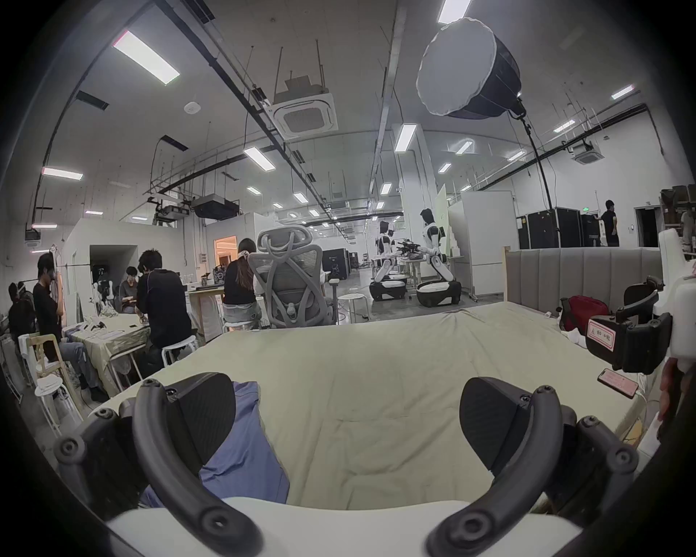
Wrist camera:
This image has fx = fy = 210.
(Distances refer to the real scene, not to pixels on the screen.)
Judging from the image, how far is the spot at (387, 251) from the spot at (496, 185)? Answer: roughly 658 cm
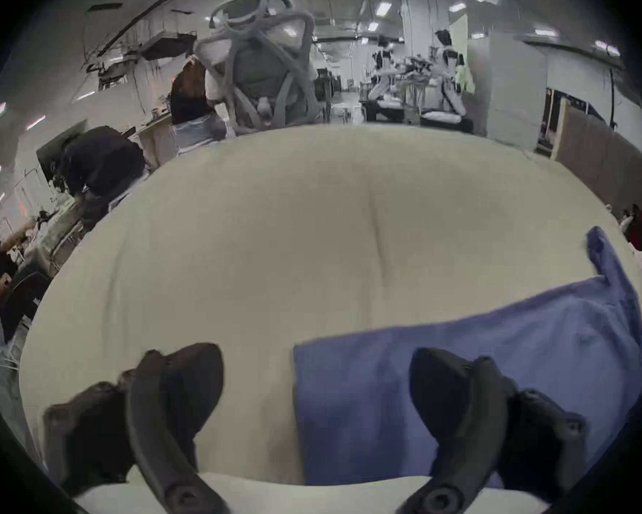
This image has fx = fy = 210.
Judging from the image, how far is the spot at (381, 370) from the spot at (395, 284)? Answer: roughly 8 cm
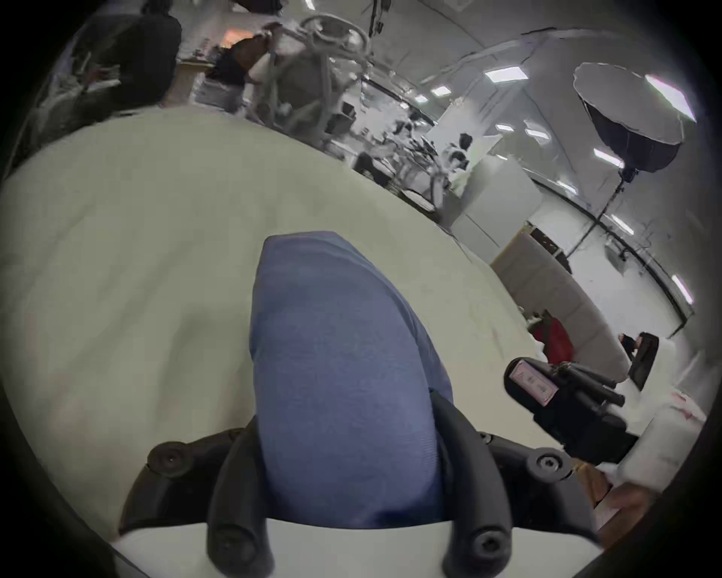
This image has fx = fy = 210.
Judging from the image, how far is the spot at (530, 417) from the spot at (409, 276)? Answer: roughly 45 cm
